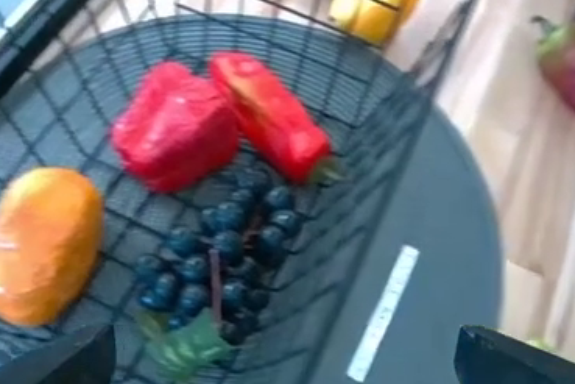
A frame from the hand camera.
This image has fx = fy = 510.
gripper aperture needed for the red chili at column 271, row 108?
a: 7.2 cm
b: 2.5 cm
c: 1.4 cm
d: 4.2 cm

d

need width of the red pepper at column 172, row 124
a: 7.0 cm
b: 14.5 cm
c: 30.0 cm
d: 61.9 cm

a

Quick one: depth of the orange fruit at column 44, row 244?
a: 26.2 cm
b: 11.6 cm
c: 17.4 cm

a

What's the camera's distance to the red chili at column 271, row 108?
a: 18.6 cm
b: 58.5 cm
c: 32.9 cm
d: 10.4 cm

c

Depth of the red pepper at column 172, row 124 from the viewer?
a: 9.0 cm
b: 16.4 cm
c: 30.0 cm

c

